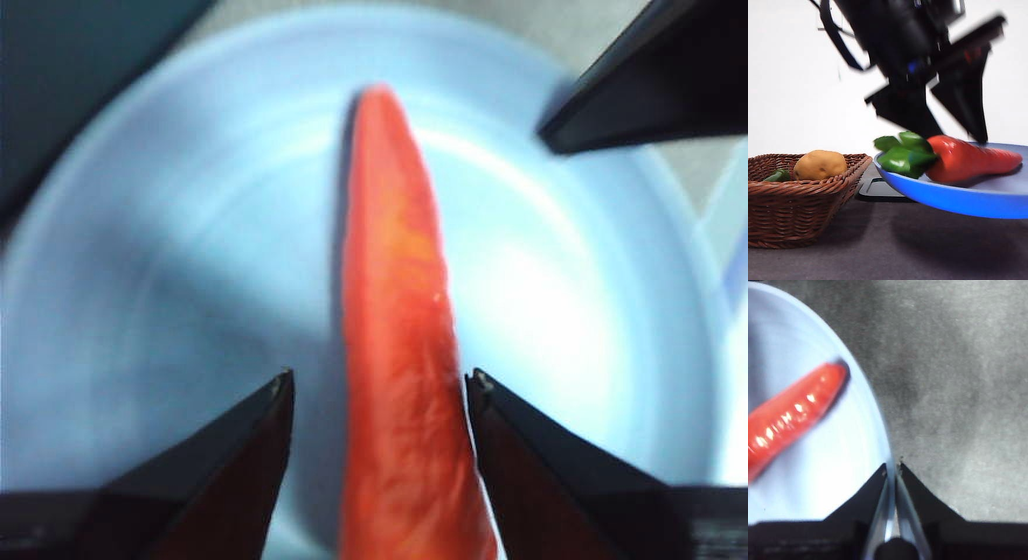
depth from camera for the carrot seen at (397, 293)
(Unit: m) Format: JSON
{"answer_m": 0.155}

What is the distance between the camera and the spot at (558, 87), in m? Format: JSON
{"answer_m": 0.198}

Nearer to camera: the spot at (550, 245), or the plate seen at (141, 269)? Format: JSON
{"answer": "plate seen at (141, 269)"}

Estimate how far from the lens the spot at (349, 307) is. (Unit: m) Format: JSON
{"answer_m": 0.163}

Given the spot at (431, 339) and the spot at (511, 374), return the one closer to the camera. Format: JSON
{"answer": "spot at (431, 339)"}

